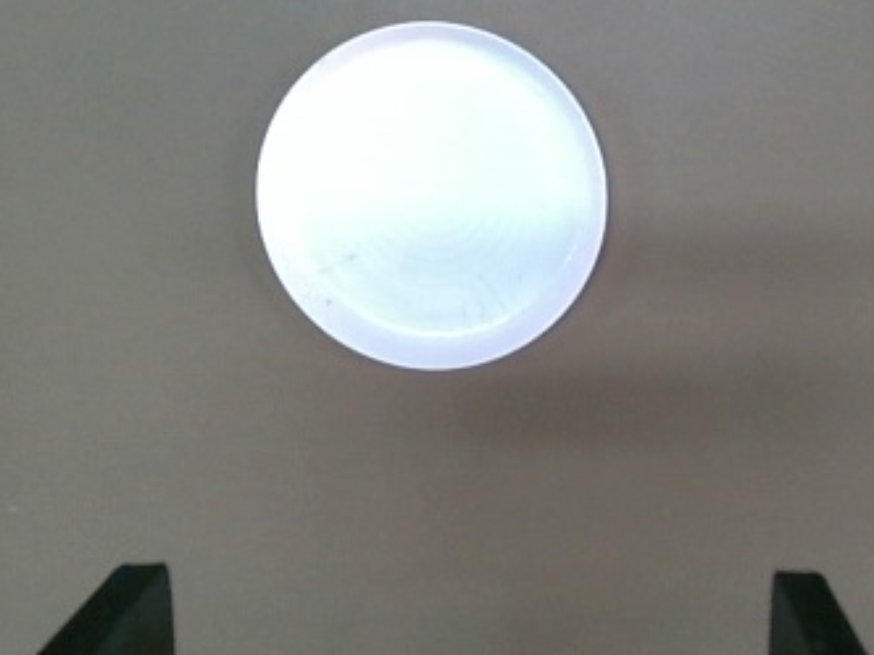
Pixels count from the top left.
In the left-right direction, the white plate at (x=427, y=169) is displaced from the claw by 5.0cm left.
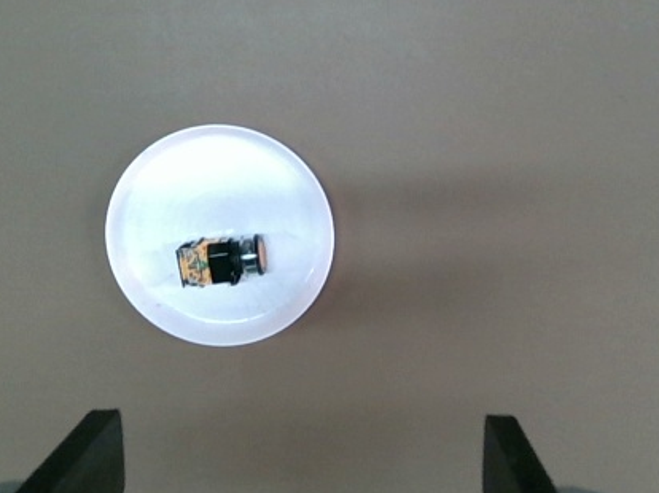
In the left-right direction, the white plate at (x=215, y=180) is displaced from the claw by 9.6cm left.
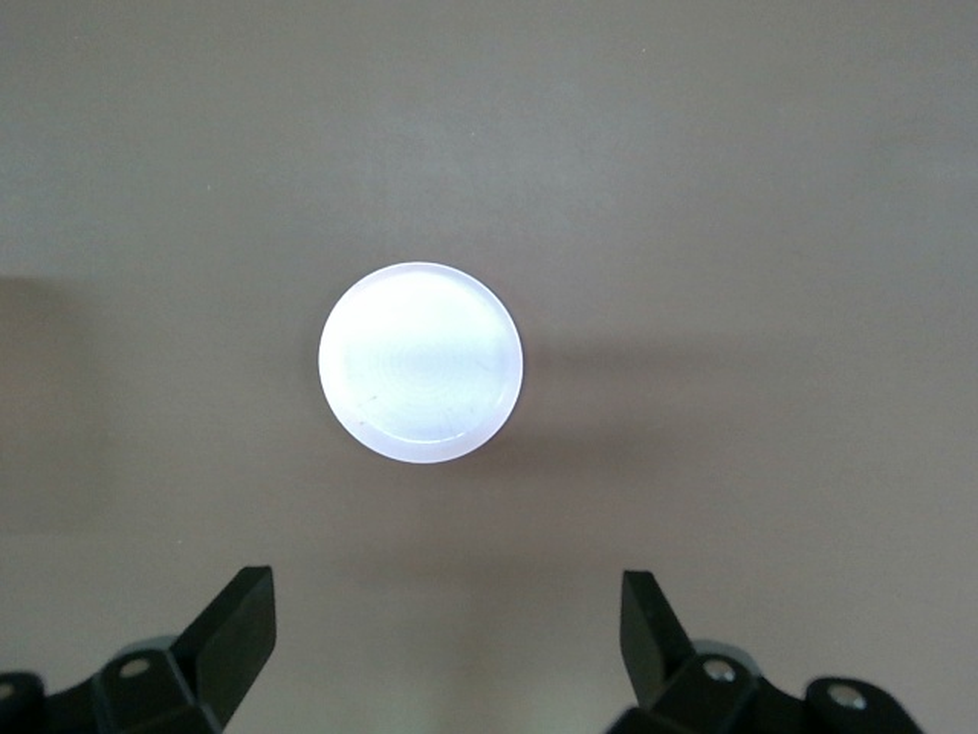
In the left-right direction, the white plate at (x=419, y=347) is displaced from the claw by 5.3cm left.
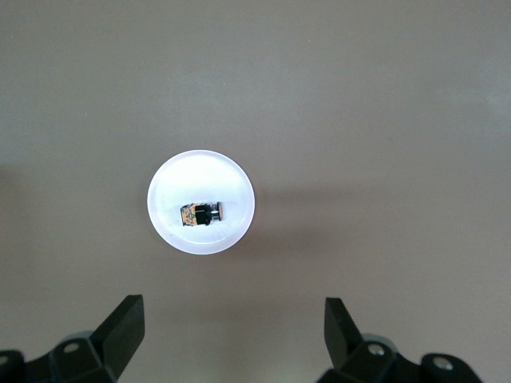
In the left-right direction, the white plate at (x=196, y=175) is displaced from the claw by 9.3cm left.
